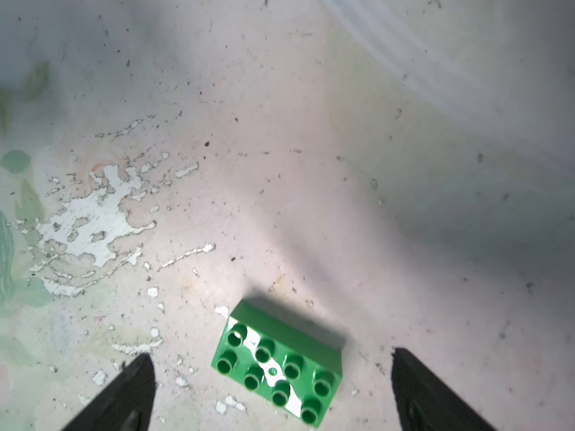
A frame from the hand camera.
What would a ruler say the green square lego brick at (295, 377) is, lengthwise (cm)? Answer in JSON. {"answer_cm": 6.2}
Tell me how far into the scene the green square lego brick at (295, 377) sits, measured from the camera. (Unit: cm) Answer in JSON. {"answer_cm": 13.7}
